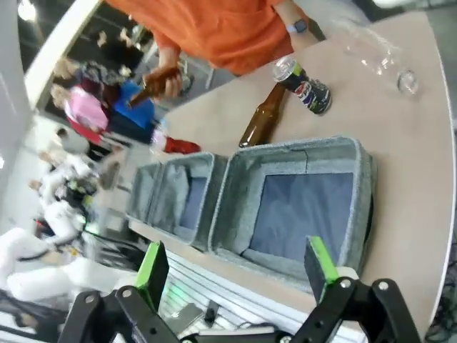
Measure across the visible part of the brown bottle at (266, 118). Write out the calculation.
Real span: about 6.0 cm
Edges: (254, 112), (276, 124)
Span in the image = sqrt((276 - 254)^2 + (124 - 112)^2) = 25 px
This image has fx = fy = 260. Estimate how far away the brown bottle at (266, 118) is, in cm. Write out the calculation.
Distance from the camera = focal length * real span / span in the image = 260 * 6.0 / 25 = 62.4 cm
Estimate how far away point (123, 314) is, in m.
0.086
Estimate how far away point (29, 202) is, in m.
4.220
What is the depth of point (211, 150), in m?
0.799
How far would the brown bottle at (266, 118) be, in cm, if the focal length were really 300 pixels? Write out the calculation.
Distance from the camera = focal length * real span / span in the image = 300 * 6.0 / 25 = 72.0 cm
